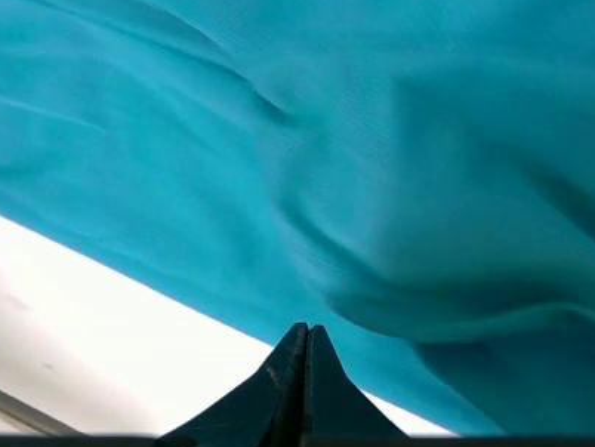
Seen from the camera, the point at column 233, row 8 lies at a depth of 15.0 cm.
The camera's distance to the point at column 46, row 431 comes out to 32.8 cm.
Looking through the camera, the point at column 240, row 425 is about 8.2 cm away.
